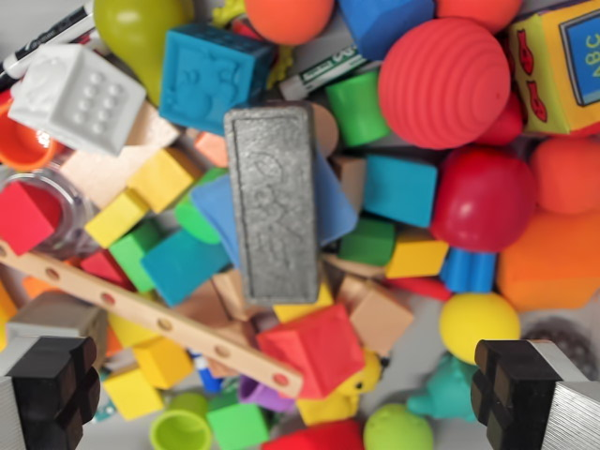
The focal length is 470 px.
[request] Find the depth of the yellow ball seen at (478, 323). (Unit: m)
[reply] Approx. 0.378 m
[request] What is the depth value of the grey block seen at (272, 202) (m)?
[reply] Approx. 0.289 m
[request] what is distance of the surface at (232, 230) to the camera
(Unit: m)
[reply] Approx. 0.331 m
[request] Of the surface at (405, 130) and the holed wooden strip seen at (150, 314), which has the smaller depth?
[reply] The surface at (405, 130)
